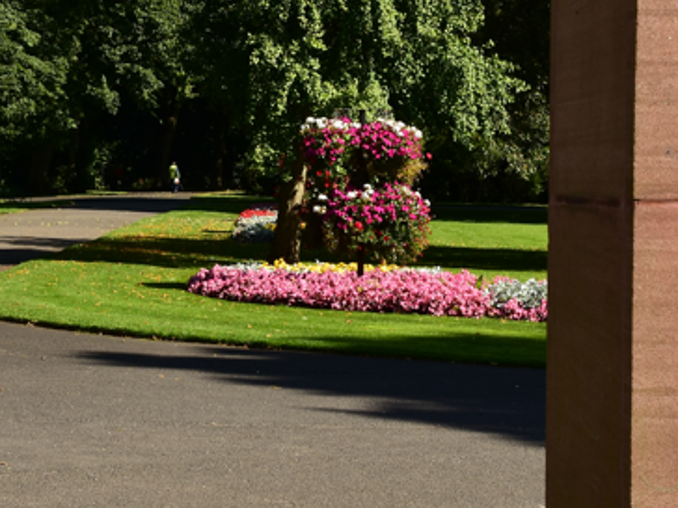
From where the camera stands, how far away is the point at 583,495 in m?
3.35

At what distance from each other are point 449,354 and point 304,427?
3890 millimetres

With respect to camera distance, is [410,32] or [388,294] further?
[410,32]

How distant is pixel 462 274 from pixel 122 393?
8457 mm

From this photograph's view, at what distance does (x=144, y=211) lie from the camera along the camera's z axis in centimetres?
4365

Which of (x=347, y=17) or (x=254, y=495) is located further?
(x=347, y=17)

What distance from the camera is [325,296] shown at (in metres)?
16.8

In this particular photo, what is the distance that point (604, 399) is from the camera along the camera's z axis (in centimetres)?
320

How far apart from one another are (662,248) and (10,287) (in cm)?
1508

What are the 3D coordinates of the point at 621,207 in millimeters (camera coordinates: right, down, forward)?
(646, -108, 3061)

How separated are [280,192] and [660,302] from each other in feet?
64.1

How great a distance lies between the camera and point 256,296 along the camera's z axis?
56.0 ft

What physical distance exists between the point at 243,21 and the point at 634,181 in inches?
751

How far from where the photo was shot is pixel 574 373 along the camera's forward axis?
344 centimetres

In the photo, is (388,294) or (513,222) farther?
(513,222)

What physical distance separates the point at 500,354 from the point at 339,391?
2.63 m

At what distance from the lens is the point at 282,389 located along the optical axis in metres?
10.3

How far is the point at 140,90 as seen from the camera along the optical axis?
45981mm

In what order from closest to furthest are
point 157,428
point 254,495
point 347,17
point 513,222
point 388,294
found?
point 254,495
point 157,428
point 388,294
point 347,17
point 513,222

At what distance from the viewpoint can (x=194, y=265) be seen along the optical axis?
22609 millimetres

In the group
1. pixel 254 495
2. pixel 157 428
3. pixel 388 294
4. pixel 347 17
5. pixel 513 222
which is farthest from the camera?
pixel 513 222

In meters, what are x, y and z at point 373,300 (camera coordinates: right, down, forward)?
(0.43, 0.58, 16.63)

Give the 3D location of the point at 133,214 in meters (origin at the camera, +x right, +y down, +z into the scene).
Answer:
(-6.43, -1.22, 40.84)
